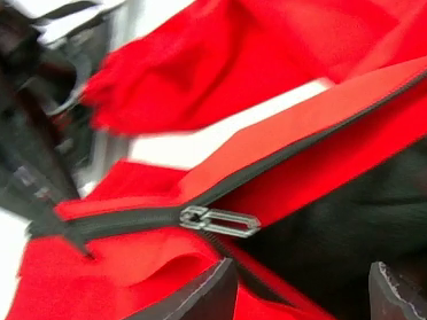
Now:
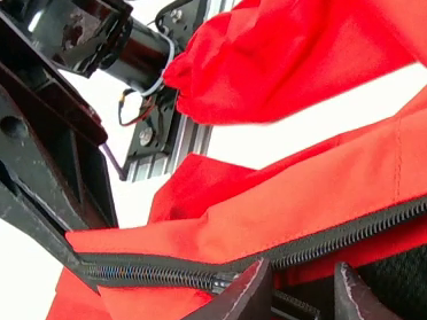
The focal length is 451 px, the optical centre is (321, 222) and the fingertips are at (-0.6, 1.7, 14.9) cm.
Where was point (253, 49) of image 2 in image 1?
[175, 71]
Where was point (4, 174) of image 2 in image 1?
[3, 157]
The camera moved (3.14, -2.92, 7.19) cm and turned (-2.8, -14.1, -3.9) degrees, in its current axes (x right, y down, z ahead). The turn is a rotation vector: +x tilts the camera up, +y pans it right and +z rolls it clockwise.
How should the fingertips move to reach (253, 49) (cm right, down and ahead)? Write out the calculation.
Match in image 1: (175, 71)
Lens distortion: small
With the camera's turn undone = (175, 71) rotated by (2.8, 14.1, 3.9) degrees = (300, 48)
Parallax in x = 300 − 253 = 47 px
Pixels from centre = 300 − 321 = -21 px
Depth = (focal length × move right − pixels from centre × move ahead) ÷ parallax = (451 × 3.14 − (-21) × 7.19) ÷ 47 = (1416.14 − (-150.99)) ÷ 47 = 1567.13 ÷ 47 = 33.3 cm
Right of the camera = (x − centre x) × depth ÷ focal length = (253 − 321) × 33.3 ÷ 451 = -5.0 cm
Down from the camera = (y − centre y) × depth ÷ focal length = (49 − 222) × 33.3 ÷ 451 = -12.8 cm
Offset = (right, down, depth) − fingertips = (-5.0, -12.8, 33.3) − (-0.6, 1.7, 14.9) = (-4.4, -14.5, 18.4) cm
If I closed now, would that point be between the fingertips? no
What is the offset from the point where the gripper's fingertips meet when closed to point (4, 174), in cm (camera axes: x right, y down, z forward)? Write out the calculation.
Match in image 1: (3, 157)
Lens distortion: small
With the camera's turn undone = (3, 157) rotated by (2.8, 14.1, 3.9) degrees = (150, 128)
Parallax in x = 150 − 4 = 146 px
Pixels from centre = 150 − 321 = -171 px
Depth = (focal length × move right − pixels from centre × move ahead) ÷ parallax = (451 × 3.14 − (-171) × 7.19) ÷ 146 = (1416.14 − (-1229.49)) ÷ 146 = 2645.63 ÷ 146 = 18.1 cm
Right of the camera ≈ -12.9 cm
Down from the camera ≈ -2.0 cm
Offset = (right, down, depth) − fingertips = (-12.9, -2.0, 18.1) − (-0.6, 1.7, 14.9) = (-12.3, -3.7, 3.2) cm
If I closed now, would that point be between the fingertips? no
